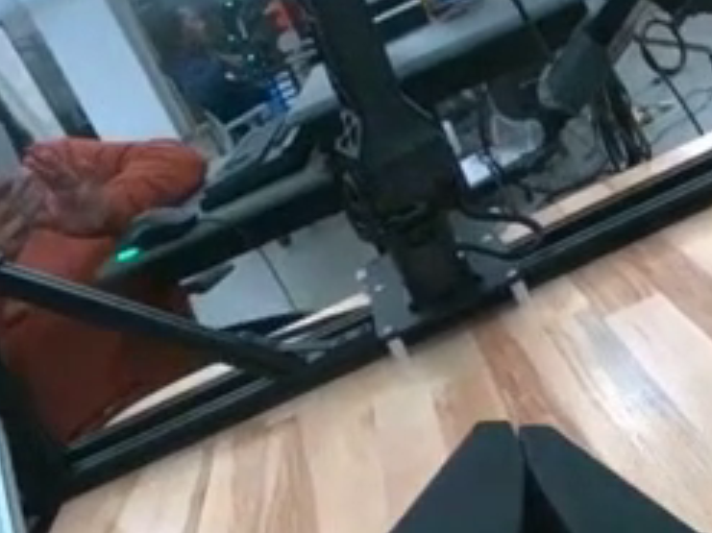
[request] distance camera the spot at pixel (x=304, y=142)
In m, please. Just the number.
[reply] 1.309
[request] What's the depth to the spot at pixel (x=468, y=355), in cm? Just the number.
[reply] 70.3
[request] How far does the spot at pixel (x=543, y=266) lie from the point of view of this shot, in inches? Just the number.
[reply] 30.4
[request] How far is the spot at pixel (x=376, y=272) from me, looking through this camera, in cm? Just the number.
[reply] 82.2
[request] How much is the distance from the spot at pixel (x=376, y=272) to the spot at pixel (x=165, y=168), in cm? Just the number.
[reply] 62.8
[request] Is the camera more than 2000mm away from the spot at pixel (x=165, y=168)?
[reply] nope
